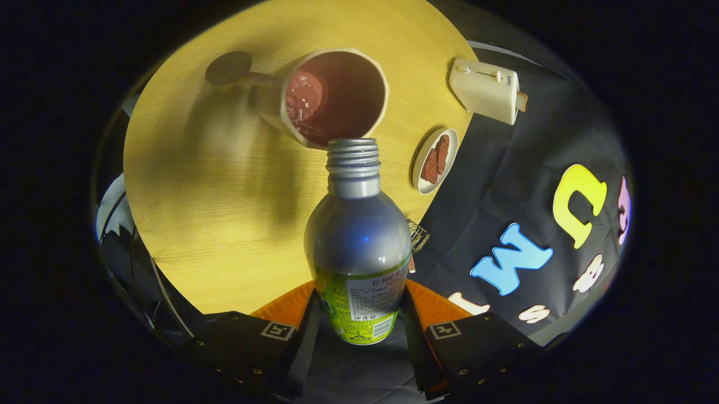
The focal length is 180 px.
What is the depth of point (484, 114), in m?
0.39
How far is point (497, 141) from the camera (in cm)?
54.6
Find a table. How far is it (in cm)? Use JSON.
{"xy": [213, 213], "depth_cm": 17.6}
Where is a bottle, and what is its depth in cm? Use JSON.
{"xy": [358, 235], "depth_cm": 8.2}
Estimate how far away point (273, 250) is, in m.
0.27
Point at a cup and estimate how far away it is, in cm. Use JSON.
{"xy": [331, 95], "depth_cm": 15.2}
